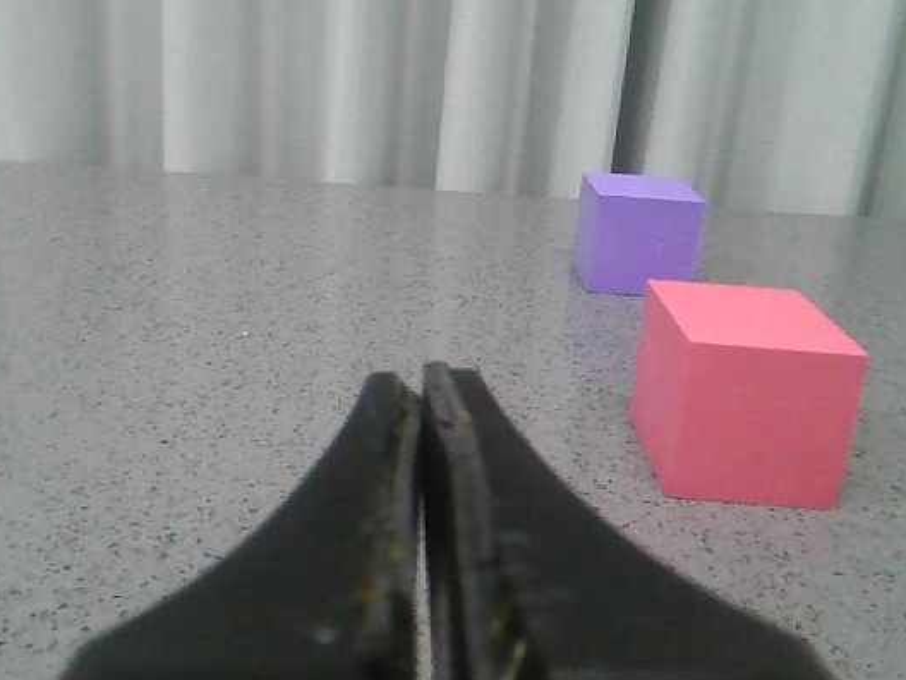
true width of the pinkish-red block seen at <745, 390>: 83 mm
the purple block seen at <637, 230> width (real): 76 mm
the purple block seen at <637, 230> depth: 478 mm
